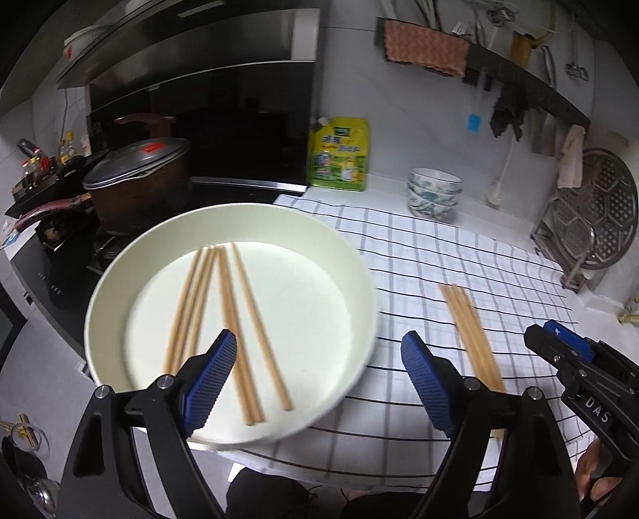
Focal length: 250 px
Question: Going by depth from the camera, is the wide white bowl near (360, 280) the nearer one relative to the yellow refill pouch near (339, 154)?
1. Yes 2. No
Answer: 1. Yes

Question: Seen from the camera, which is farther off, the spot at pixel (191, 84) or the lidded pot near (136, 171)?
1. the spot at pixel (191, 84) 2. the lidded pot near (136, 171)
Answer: 1. the spot at pixel (191, 84)

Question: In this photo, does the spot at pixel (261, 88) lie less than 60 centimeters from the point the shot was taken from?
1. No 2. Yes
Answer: 2. Yes

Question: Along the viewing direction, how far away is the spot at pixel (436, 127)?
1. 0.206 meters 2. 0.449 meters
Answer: 2. 0.449 meters

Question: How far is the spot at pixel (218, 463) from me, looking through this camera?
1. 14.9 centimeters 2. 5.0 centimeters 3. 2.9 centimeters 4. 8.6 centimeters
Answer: 1. 14.9 centimeters

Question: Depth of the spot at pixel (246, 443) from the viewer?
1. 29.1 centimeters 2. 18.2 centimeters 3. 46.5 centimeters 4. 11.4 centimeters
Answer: 4. 11.4 centimeters

